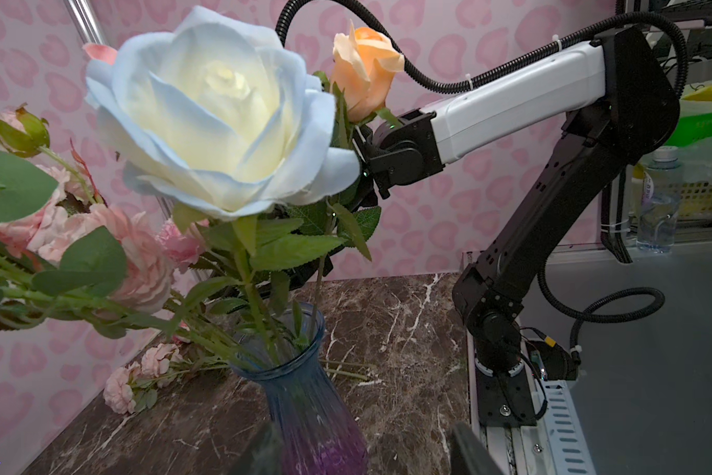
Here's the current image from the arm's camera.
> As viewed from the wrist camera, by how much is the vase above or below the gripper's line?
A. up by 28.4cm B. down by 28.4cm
B
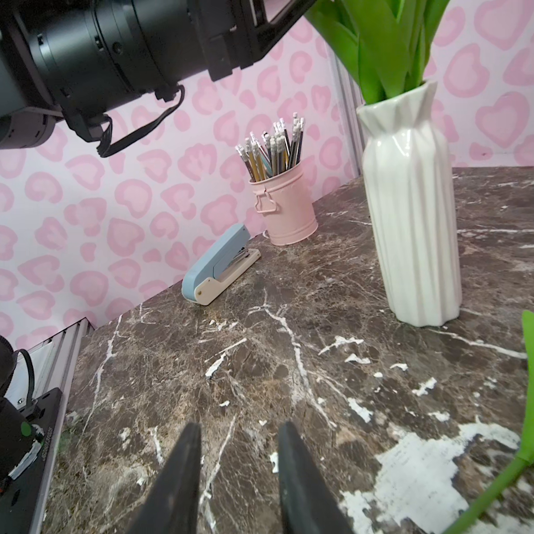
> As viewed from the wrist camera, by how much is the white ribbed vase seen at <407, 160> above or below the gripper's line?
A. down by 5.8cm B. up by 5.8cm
B
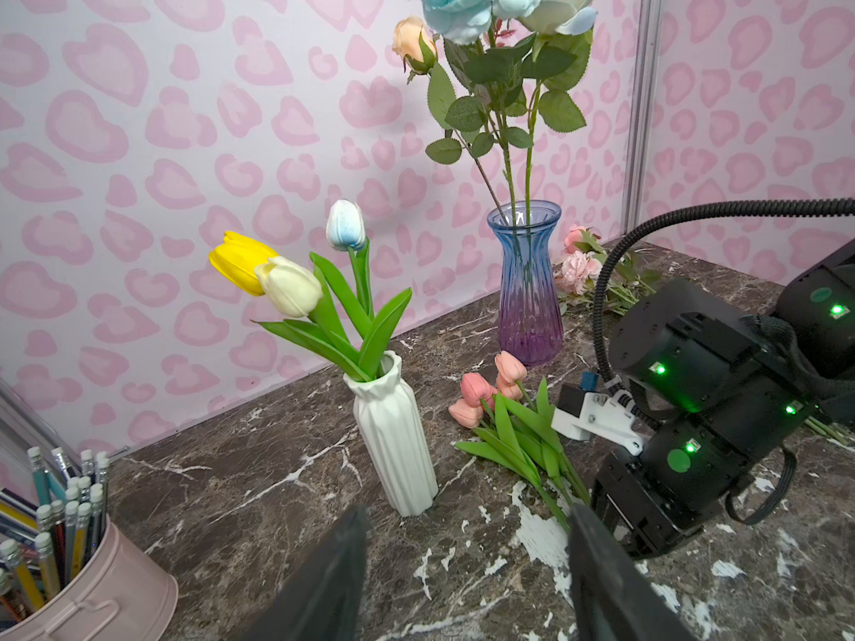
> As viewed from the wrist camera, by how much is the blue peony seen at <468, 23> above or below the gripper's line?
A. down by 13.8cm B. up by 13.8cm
B
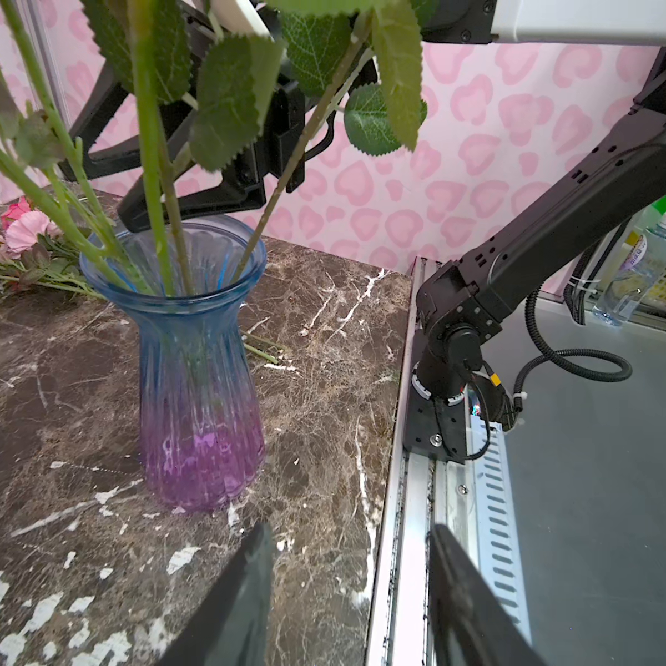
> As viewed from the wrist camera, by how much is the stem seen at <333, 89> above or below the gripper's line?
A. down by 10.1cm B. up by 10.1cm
B
